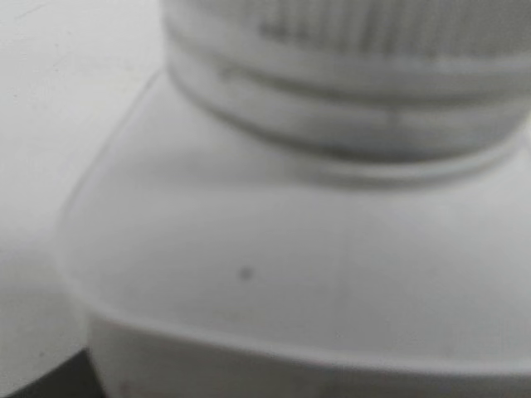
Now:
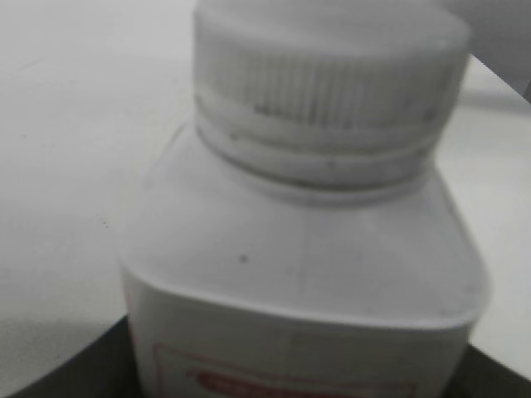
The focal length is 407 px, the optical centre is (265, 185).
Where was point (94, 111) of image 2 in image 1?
[95, 61]
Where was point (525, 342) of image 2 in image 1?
out of view
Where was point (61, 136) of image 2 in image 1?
[57, 89]
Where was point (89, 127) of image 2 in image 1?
[88, 79]
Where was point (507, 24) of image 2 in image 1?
out of view
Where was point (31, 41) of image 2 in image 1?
out of view
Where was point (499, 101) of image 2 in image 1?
out of view
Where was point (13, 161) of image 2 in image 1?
[5, 118]
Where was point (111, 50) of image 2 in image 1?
out of view
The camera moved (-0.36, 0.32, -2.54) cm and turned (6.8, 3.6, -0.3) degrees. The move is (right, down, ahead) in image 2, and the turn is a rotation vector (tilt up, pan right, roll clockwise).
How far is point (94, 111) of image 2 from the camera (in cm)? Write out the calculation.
In image 1: (95, 61)
Lens distortion: small
Without the rotation = (95, 61) rotated by (-6.8, -3.6, 0.3) degrees = (70, 109)
Disparity in x = 70 - 94 = -24 px
Pixels from centre = 70 - 265 = -195 px
Depth = (focal length * move right - pixels from centre * move ahead) / disparity = (407 * (-0.36) - (-195) * (-2.54)) / (-24) = (-146.52 - 495.3) / (-24) = -641.82 / (-24) = 26.7 cm
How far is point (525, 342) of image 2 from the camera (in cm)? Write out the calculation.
In image 1: out of view, so can't triangulate
Depth ≈ 15.7 cm
